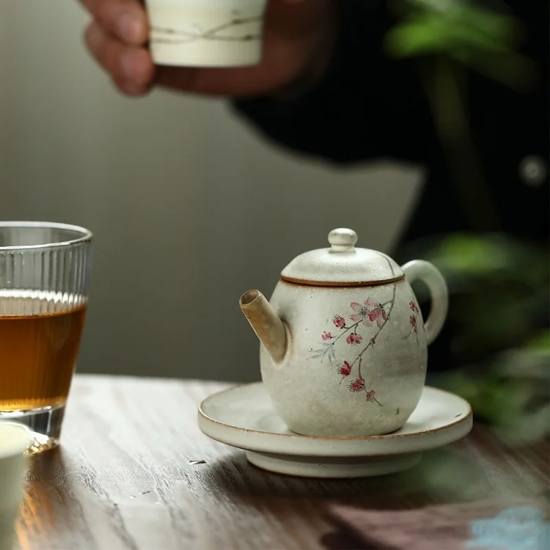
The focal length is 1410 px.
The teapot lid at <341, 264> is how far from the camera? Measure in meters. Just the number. 0.686
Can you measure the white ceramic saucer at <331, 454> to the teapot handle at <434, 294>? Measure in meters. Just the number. 0.116
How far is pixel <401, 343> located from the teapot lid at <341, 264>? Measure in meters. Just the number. 0.048
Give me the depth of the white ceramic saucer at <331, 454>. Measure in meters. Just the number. 0.664
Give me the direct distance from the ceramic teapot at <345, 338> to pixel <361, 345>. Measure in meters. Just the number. 0.008
